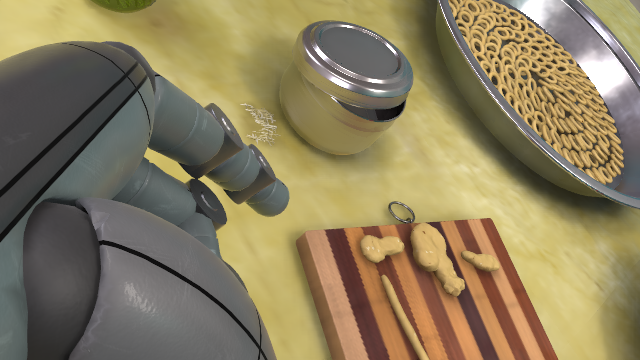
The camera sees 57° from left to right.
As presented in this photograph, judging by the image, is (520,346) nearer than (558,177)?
Yes

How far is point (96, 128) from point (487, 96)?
596 millimetres

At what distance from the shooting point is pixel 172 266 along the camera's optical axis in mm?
91

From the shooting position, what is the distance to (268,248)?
0.438 m

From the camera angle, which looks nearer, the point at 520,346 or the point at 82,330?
the point at 82,330

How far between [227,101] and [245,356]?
408 millimetres

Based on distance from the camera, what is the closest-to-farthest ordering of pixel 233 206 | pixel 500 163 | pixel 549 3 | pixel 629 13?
pixel 233 206
pixel 500 163
pixel 549 3
pixel 629 13

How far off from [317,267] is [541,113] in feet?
1.539

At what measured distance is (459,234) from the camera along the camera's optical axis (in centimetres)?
53.7

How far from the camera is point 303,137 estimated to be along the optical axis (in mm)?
513

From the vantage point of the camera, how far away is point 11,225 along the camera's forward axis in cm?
7.7

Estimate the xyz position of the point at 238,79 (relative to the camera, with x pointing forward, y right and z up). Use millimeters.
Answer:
(515, -72, 89)

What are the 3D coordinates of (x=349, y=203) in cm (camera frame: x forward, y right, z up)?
(50.9, 2.6, -2.0)

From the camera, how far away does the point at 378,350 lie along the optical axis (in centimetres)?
42.1

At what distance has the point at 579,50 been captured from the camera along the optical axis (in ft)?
3.070

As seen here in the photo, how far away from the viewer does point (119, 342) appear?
0.275ft

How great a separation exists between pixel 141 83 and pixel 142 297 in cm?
5.8

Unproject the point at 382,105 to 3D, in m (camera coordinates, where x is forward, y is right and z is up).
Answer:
(0.480, 0.051, 0.061)

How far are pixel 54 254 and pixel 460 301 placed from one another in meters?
0.449

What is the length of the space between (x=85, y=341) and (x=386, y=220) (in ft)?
1.472

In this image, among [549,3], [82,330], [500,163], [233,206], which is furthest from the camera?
[549,3]

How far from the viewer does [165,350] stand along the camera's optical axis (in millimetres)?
88

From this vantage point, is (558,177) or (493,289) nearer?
(493,289)
